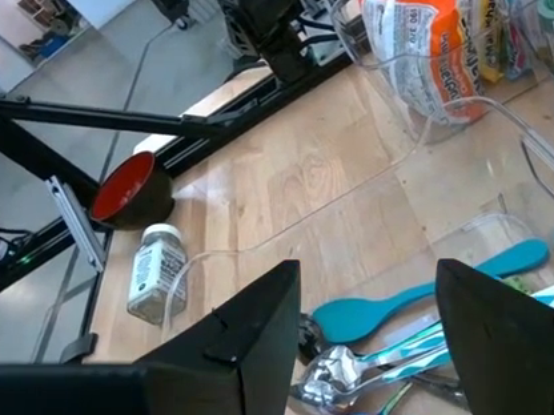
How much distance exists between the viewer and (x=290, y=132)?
55.7 centimetres

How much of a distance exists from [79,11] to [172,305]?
514.5 cm

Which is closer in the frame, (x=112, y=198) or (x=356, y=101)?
(x=356, y=101)

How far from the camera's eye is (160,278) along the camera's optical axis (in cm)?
46.3

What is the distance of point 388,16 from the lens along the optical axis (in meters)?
0.348

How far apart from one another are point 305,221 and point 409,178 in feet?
0.372

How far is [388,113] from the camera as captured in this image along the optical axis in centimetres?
46.4

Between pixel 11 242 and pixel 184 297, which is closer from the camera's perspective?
pixel 184 297

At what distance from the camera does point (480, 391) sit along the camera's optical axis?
0.079 meters

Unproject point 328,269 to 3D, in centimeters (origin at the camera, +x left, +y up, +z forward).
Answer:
(-4.7, -5.5, 38.3)

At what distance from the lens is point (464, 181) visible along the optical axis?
1.142 ft

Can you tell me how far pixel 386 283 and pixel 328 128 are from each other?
0.239 meters

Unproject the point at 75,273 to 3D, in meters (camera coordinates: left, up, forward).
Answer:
(1.183, -0.390, 2.692)

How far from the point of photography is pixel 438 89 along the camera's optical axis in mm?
352

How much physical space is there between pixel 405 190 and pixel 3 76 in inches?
219.25

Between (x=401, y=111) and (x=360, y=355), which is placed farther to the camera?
(x=401, y=111)

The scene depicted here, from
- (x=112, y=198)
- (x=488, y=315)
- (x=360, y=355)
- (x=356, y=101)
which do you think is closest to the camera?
(x=488, y=315)

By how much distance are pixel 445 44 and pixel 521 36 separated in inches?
2.85

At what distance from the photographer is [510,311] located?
7.0 centimetres

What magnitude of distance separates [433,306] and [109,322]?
15.88 inches

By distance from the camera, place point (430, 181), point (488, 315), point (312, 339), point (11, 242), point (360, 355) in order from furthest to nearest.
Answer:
point (11, 242)
point (430, 181)
point (312, 339)
point (360, 355)
point (488, 315)

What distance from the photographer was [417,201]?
366 mm

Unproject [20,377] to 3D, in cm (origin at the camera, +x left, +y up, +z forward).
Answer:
(2.1, -1.4, 3.7)
